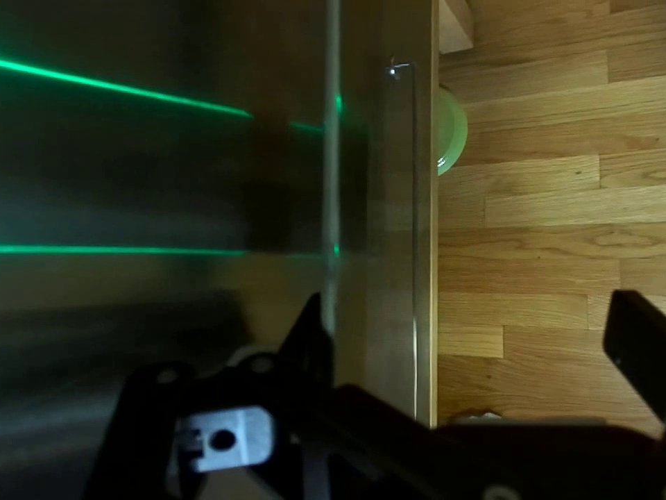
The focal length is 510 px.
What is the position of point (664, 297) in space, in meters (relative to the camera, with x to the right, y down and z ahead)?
(0.516, 0.074, 0.756)

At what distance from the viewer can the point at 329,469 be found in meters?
0.100

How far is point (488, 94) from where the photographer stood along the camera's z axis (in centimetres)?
90.9

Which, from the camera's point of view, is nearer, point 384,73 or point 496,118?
point 384,73

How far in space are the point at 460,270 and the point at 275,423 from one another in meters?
0.841

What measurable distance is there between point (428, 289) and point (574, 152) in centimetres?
41.2

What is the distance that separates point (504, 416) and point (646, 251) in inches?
14.25

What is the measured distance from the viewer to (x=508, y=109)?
890 mm

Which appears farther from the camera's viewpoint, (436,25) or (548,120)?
(548,120)

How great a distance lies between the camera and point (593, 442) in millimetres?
89

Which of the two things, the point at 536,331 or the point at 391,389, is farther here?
the point at 536,331

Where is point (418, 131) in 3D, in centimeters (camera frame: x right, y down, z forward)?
(10.4, -14.3, 61.1)

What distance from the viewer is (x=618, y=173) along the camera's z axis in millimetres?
798

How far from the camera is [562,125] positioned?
2.769 feet

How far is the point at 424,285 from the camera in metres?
0.625

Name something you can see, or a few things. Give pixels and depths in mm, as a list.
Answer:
- floor (547, 230): 847 mm

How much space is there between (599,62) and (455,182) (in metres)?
0.306

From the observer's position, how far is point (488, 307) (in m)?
0.891
